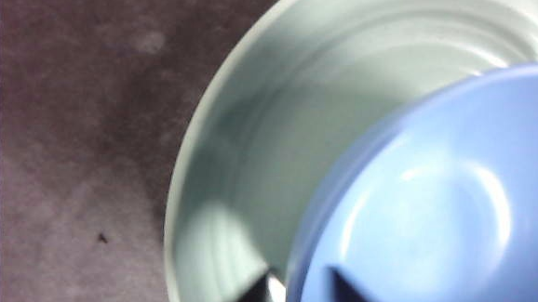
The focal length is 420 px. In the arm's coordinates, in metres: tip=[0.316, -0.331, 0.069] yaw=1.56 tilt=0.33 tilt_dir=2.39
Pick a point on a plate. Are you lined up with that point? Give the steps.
Plate: at (275, 138)
Going straight down, the gripper lands at: (283, 244)
Offset right in the image ≈ -0.003 m
Offset up in the image ≈ 0.040 m
Image right, in the arm's axes = (cos(yaw), sin(yaw)) = (cos(1.56), sin(1.56)) = (0.011, 1.000)
Image up, in the arm's axes = (-sin(yaw), cos(yaw)) = (-1.000, 0.011)
Move = offset right * image right + offset up * image up = -0.003 * (0.011, 1.000) + 0.040 * (-1.000, 0.011) = (-0.040, -0.003) m
Goal = tip + move = (0.316, -0.331) + (-0.040, -0.003) = (0.276, -0.334) m
Distance to move = sqrt((-0.040)^2 + (-0.003)^2) = 0.040 m
Lined up (within 0.02 m)? 0.040 >= 0.02, so no
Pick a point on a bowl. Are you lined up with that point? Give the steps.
Bowl: at (463, 232)
Going straight down, the gripper lands at: (283, 244)
Offset right in the image ≈ 0.074 m
Offset up in the image ≈ 0.000 m
Image right, in the arm's axes = (cos(yaw), sin(yaw)) = (cos(1.56), sin(1.56)) = (0.011, 1.000)
Image up, in the arm's axes = (-sin(yaw), cos(yaw)) = (-1.000, 0.011)
Move = offset right * image right + offset up * image up = 0.074 * (0.011, 1.000) + 0.000 * (-1.000, 0.011) = (0.001, 0.074) m
Goal = tip + move = (0.316, -0.331) + (0.001, 0.074) = (0.317, -0.257) m
Distance to move = sqrt(0.001^2 + 0.074^2) = 0.074 m
Lined up (within 0.02 m)? 0.074 >= 0.02, so no
